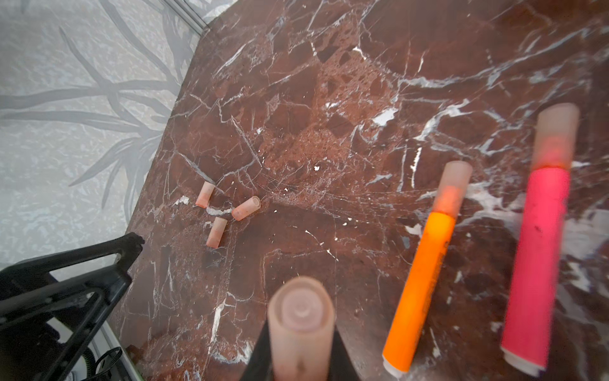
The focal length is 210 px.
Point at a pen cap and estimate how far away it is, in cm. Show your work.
Location: (457, 170)
Edges: (445, 213), (460, 161)
Apparent size = √((460 - 445)² + (213 - 161)²) = 54 px
True size ≈ 3.5 cm
Depth = focal length · true size / apparent size = 210 · 3.5 / 54 = 13.6 cm
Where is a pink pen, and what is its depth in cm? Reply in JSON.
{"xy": [525, 342], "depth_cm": 10.4}
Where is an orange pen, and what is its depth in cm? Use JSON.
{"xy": [411, 312], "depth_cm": 13.3}
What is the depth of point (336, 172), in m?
0.211
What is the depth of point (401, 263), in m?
0.156
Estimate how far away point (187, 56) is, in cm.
64.0
